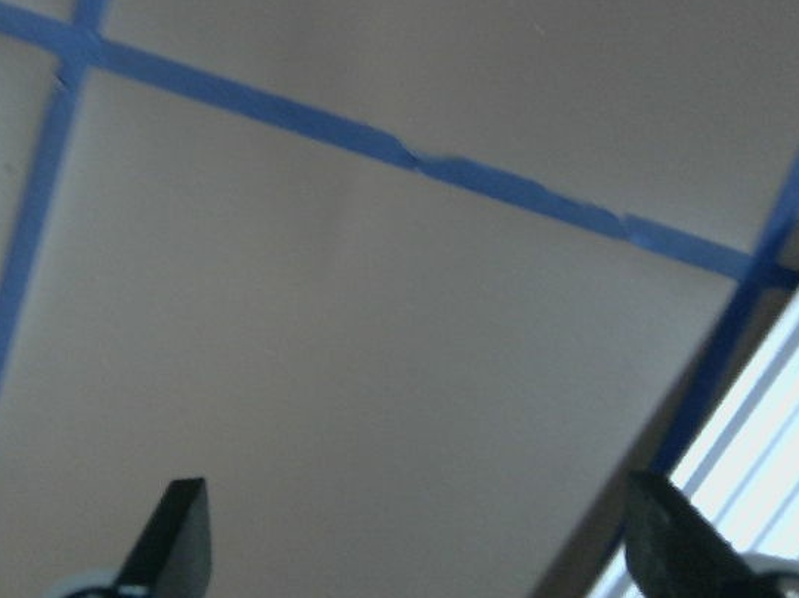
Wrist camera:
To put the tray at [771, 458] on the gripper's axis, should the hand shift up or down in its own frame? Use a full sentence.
To aim directly at the tray at [771, 458], the end effector must shift, in its own frame, down.
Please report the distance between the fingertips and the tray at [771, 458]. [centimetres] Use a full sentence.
The tray at [771, 458] sits 16.4 cm from the gripper's fingertips.
